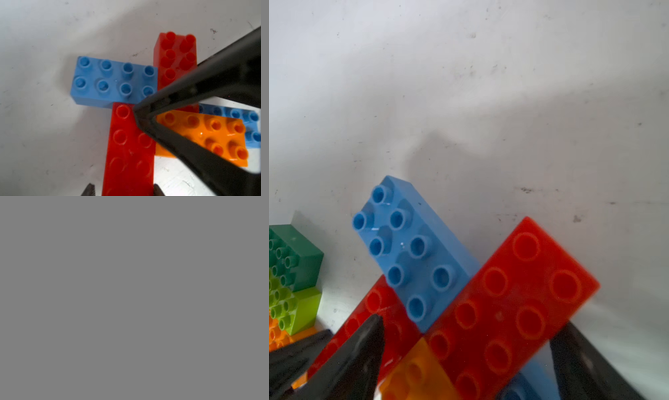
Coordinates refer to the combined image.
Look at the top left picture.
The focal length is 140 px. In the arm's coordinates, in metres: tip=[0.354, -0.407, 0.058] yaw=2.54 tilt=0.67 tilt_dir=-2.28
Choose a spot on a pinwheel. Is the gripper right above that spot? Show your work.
Pinwheel: at (113, 82)
Where the gripper would land: (121, 190)
Error right in the image ≈ -0.006 m
Error up in the image ≈ 0.074 m
Image right, in the arm's axes = (cos(yaw), sin(yaw)) = (cos(2.54), sin(2.54)) = (-0.824, 0.566)
Image up, in the arm's axes = (-sin(yaw), cos(yaw)) = (-0.566, -0.824)
Move = error right · image right + error up · image up = -0.006 · (-0.824, 0.566) + 0.074 · (-0.566, -0.824) = (-0.037, -0.064) m
New position = tip + move = (0.354, -0.407) + (-0.037, -0.064) = (0.317, -0.471) m
Length of the move = √((-0.037)² + (-0.064)²) = 0.074 m
Lined up (within 0.02 m)? 0.074 ≥ 0.02, so no
